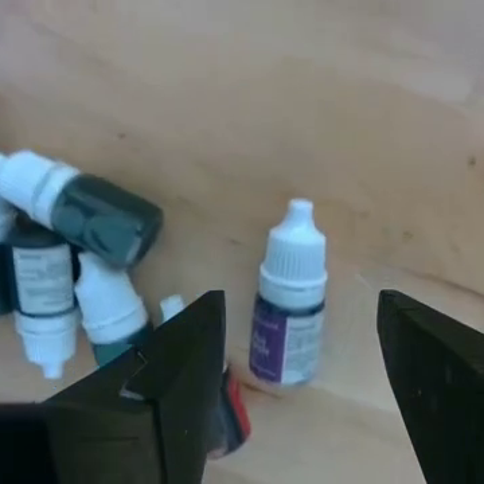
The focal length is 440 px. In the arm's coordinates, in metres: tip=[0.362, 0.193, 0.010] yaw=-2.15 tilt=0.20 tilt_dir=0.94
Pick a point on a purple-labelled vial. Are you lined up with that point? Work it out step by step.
Purple-labelled vial: pixel (285, 291)
Going straight down, the gripper lands at: (311, 310)
Gap right in the picture ≈ -0.007 m
Gap up in the picture ≈ 0.005 m
Picture right, in the arm's axes = (cos(yaw), sin(yaw)) = (cos(-2.15), sin(-2.15)) = (-0.547, -0.837)
Picture up, in the arm's axes = (-sin(yaw), cos(yaw)) = (0.837, -0.547)
Move = gap right · picture right + gap up · picture up = -0.007 · (-0.547, -0.837) + 0.005 · (0.837, -0.547) = (0.008, 0.003) m
New position = tip + move = (0.362, 0.193) + (0.008, 0.003) = (0.370, 0.196) m
Length of the move = √(0.008² + 0.003²) = 0.009 m
Lined up (within 0.02 m)? 0.009 < 0.02, so yes
